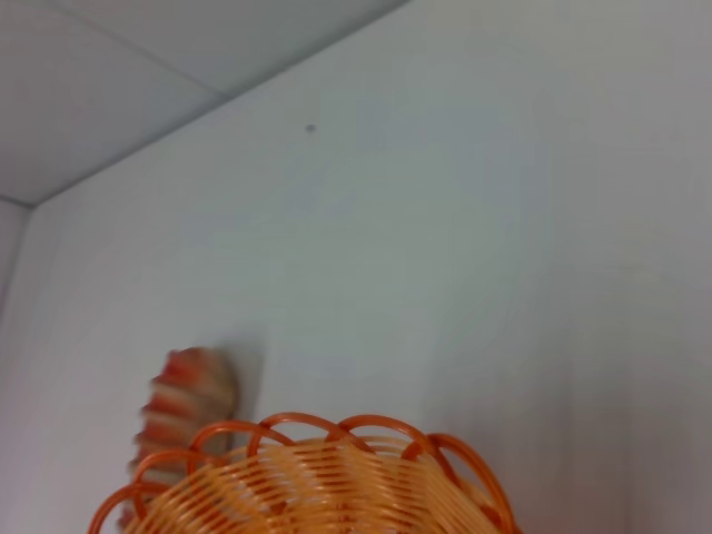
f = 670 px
lens-to-spot at pixel [196, 30] distance:
0.456 metres
closer to viewer the spot at pixel [352, 137] vs the spot at pixel [605, 280]:
the spot at pixel [605, 280]
depth of the spot at pixel [146, 79]:
0.518 metres
how much farther the spot at pixel [121, 395] is than the spot at pixel [680, 125]:
0.256 metres
range the spot at pixel [216, 75] to the spot at pixel [605, 280]:
0.353 metres
the spot at pixel [121, 395] to the spot at pixel [680, 125] dist:
0.422 metres
the spot at pixel [216, 75] z-depth:
0.506 metres
